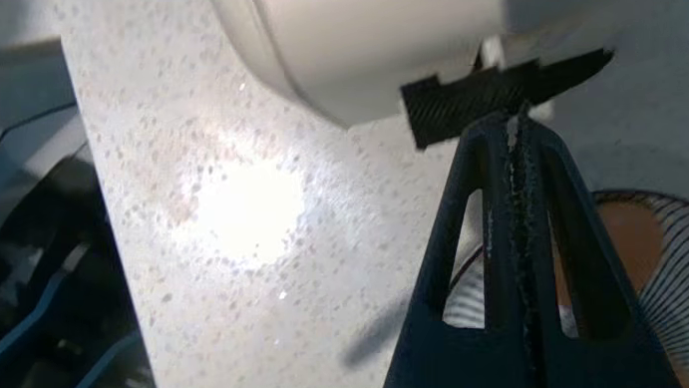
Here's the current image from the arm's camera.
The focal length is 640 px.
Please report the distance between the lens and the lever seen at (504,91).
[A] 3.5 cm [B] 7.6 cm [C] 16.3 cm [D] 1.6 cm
C
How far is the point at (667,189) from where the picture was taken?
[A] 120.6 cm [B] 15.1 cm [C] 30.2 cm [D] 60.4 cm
C
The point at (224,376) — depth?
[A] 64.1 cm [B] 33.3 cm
B
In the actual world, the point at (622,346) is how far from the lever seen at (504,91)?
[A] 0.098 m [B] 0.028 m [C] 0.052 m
A
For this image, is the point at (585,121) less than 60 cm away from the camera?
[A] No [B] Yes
B
